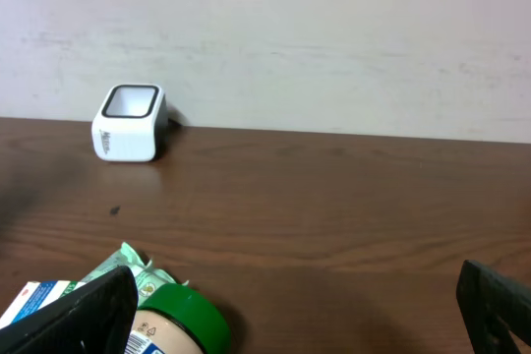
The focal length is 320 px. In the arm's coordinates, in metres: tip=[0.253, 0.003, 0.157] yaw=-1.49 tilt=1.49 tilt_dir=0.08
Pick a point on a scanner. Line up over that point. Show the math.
Scanner: at (130, 122)
Where the gripper would land: below the image
Gap right in the image ≈ -0.233 m
Gap up in the image ≈ 0.369 m
Image right, in the arm's axes = (cos(yaw), sin(yaw)) = (cos(-1.49), sin(-1.49)) = (0.081, -0.997)
Image up, in the arm's axes = (-sin(yaw), cos(yaw)) = (0.997, 0.081)
Move = gap right × image right + gap up × image up = -0.233 × (0.081, -0.997) + 0.369 × (0.997, 0.081) = (0.349, 0.262) m
Target = tip + move = (0.253, 0.003) + (0.349, 0.262) = (0.602, 0.265) m
Length of the move = √(0.349² + 0.262²) = 0.436 m
Lined up already (within 0.02 m)? 0.436 ≥ 0.02, so no
